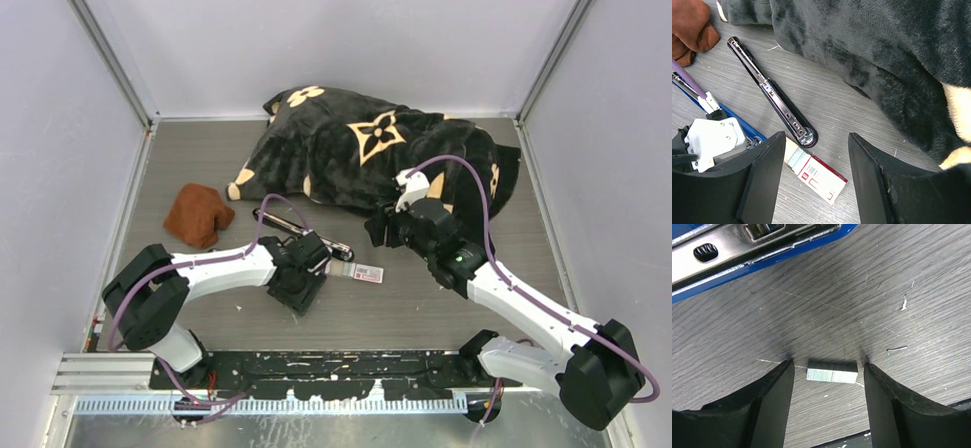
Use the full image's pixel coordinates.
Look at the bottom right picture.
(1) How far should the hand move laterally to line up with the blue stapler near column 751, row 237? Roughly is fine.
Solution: Left by 1 inch.
